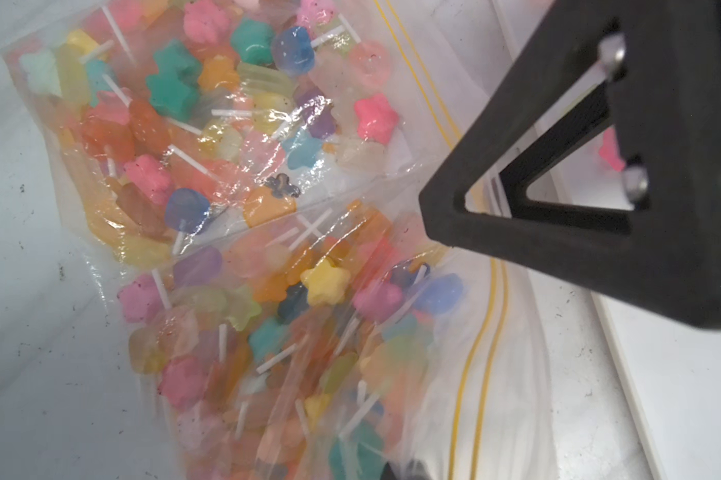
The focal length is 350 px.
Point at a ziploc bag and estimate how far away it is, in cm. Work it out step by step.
Pixel: (218, 104)
Endpoints: (50, 160), (390, 31)
Span in pixels = sqrt((390 - 50)^2 + (160 - 31)^2) = 364 px
True span: about 19.9 cm
Depth = focal length * true span / span in pixels = 350 * 19.9 / 364 = 19.1 cm
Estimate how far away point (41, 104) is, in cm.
17.5
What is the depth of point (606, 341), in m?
0.176
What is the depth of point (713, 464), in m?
0.166
